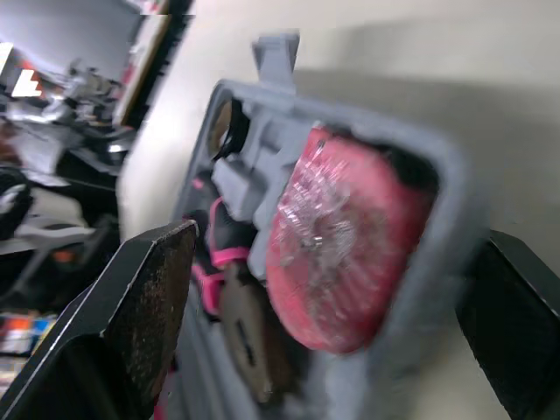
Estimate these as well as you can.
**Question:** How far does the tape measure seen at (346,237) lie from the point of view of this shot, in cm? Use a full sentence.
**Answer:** The tape measure seen at (346,237) appears at a camera distance of 9.1 centimeters.

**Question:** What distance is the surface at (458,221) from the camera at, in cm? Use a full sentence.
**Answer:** The estimated depth of the surface at (458,221) from the camera is 6.9 centimeters.

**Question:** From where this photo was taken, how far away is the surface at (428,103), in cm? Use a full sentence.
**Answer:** Along the camera's viewing axis, the surface at (428,103) is 10.2 centimeters out.

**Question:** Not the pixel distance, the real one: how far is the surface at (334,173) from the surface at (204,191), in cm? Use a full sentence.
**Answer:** Going straight from the surface at (334,173) to the surface at (204,191) covers 12.8 centimeters.

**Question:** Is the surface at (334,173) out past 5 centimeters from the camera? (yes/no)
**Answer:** yes

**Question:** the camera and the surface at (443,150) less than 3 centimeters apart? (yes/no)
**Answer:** no

